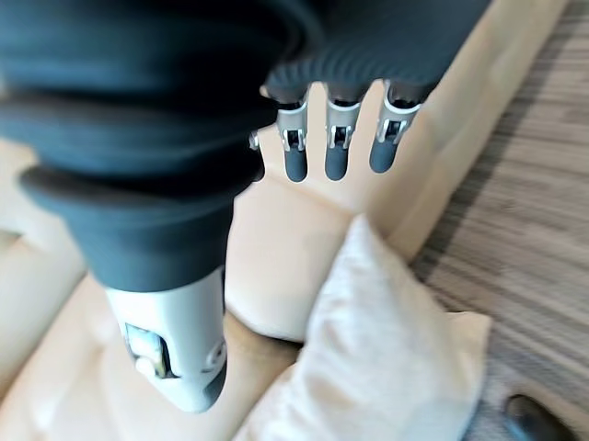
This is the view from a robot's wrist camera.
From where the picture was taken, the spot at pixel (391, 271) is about 14 in away.
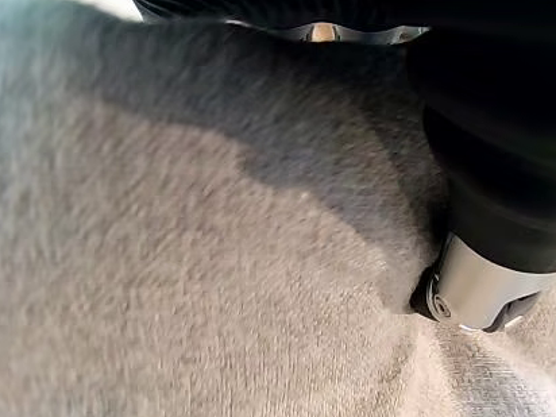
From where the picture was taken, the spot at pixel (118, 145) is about 3 in away.
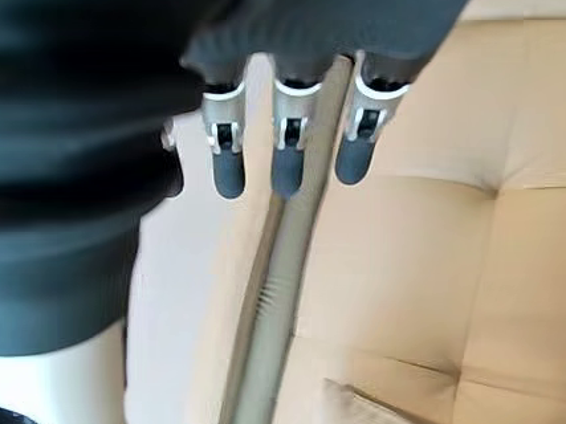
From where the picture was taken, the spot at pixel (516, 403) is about 18 in away.
